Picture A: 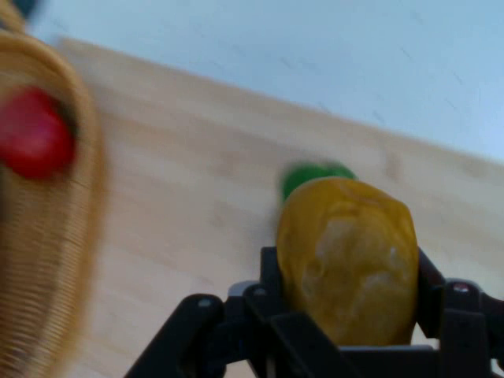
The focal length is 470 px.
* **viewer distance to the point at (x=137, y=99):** 46 cm
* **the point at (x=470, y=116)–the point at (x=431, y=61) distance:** 7 cm
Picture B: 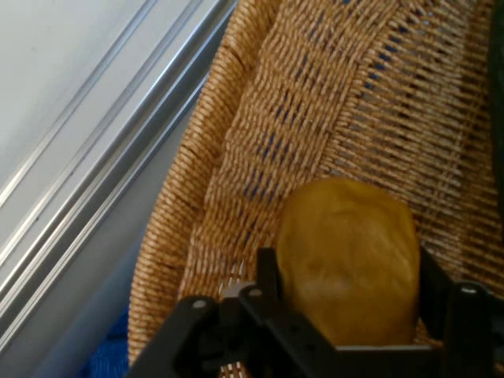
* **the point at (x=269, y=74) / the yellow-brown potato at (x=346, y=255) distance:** 11 cm
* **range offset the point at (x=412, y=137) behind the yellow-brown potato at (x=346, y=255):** 8 cm
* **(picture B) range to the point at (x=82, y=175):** 34 cm
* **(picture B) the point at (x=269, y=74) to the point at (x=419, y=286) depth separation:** 7 cm
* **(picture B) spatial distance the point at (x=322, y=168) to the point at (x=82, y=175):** 19 cm
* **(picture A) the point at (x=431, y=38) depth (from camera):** 45 cm
